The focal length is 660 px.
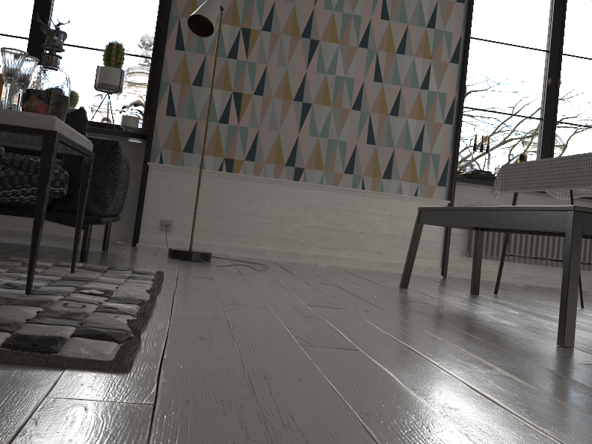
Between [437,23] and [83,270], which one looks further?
[437,23]

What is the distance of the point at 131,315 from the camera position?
1637mm

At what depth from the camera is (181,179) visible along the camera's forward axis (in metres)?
4.78

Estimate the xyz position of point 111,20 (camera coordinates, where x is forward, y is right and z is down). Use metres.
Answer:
(34.50, -9.73, -10.59)

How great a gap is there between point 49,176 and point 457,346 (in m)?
1.22

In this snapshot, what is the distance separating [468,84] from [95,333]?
3869 centimetres

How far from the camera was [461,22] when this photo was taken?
16.7 feet

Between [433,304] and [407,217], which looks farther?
[407,217]

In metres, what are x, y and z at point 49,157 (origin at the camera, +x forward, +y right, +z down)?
(1.82, -0.67, -0.18)

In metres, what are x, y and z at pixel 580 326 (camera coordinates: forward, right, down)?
(2.77, 1.19, 0.44)

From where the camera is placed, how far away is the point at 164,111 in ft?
15.6

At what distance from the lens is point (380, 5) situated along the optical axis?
5.00m

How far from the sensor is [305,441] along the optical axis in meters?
0.93

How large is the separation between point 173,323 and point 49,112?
3.30 feet

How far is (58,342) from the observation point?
4.14 ft

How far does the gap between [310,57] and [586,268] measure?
9.53ft

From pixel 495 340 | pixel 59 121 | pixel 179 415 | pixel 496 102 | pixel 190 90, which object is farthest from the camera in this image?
pixel 496 102

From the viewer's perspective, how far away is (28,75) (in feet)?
7.17

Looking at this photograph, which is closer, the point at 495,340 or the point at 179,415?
the point at 179,415

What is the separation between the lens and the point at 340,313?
2319mm

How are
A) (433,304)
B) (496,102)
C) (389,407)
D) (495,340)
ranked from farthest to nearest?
(496,102), (433,304), (495,340), (389,407)

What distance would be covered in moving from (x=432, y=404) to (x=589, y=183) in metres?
2.21

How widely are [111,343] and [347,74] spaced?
3.97m
